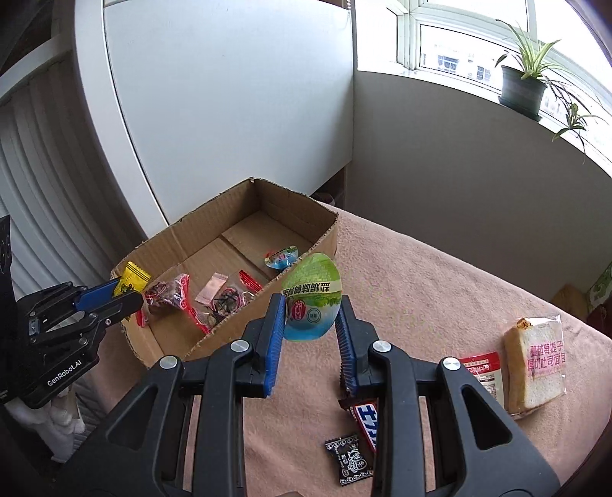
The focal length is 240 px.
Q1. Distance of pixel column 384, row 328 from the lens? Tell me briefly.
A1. From the lens, pixel column 384, row 328 is about 23 cm away.

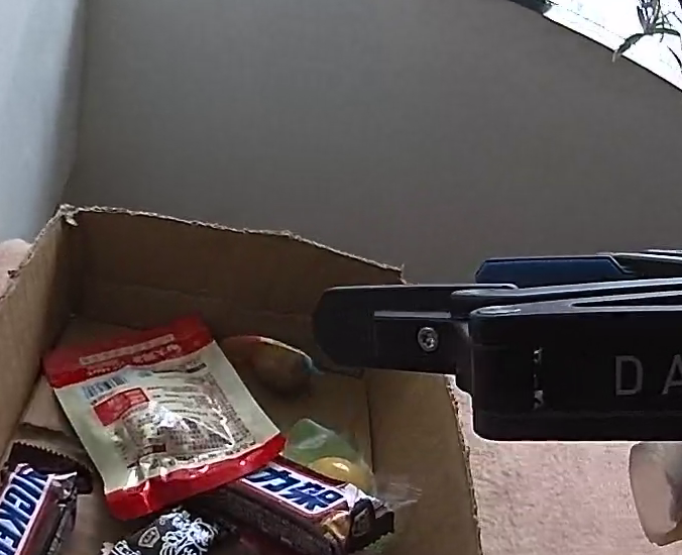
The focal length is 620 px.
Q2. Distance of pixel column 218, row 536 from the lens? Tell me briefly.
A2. From the lens, pixel column 218, row 536 is about 21 cm away.

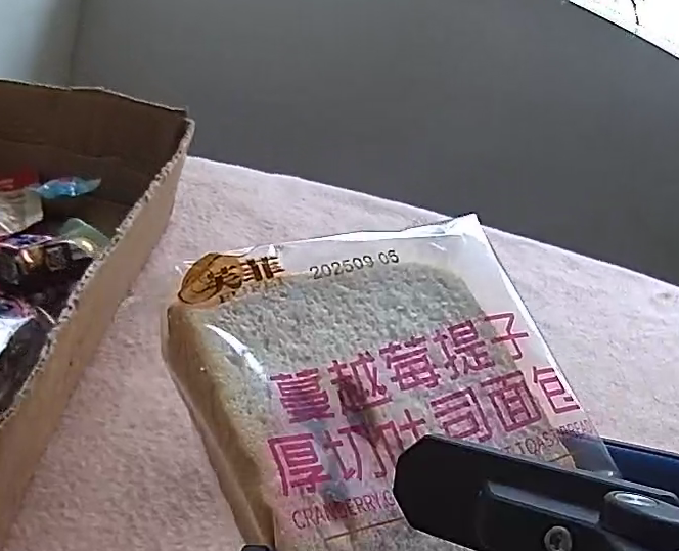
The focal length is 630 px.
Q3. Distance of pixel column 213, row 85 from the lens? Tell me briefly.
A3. From the lens, pixel column 213, row 85 is about 83 cm away.

